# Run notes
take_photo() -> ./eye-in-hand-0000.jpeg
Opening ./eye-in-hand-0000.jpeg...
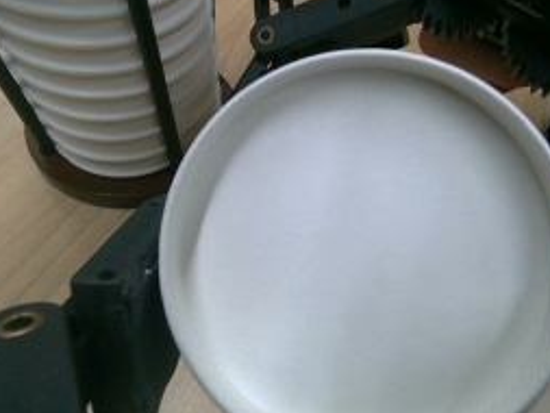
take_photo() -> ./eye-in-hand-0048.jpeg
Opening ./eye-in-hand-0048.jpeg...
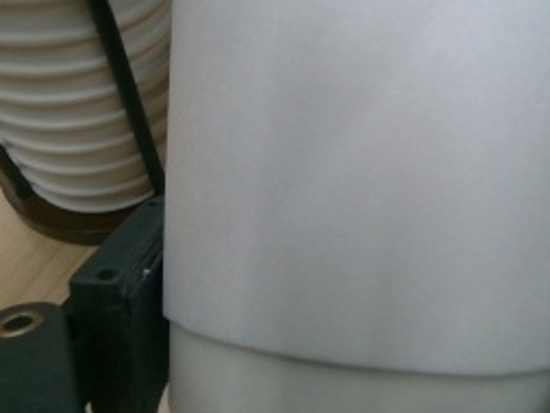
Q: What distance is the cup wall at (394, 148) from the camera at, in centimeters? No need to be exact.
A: Roughly 5 cm
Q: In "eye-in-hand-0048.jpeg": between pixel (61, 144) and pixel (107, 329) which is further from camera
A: Pixel (61, 144)
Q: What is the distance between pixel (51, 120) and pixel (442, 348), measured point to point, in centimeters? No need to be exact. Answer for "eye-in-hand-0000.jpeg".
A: Roughly 19 cm
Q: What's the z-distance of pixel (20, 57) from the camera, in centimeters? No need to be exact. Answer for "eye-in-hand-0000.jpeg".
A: Roughly 18 cm
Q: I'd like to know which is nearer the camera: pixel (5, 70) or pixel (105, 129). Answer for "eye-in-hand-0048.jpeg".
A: Pixel (5, 70)
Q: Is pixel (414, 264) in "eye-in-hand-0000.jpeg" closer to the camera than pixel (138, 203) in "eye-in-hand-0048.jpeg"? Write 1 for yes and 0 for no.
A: 1
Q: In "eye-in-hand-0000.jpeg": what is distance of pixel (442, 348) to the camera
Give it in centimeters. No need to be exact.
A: Roughly 7 cm
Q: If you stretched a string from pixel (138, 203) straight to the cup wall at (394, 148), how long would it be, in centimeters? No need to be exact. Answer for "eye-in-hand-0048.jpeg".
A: Roughly 19 cm
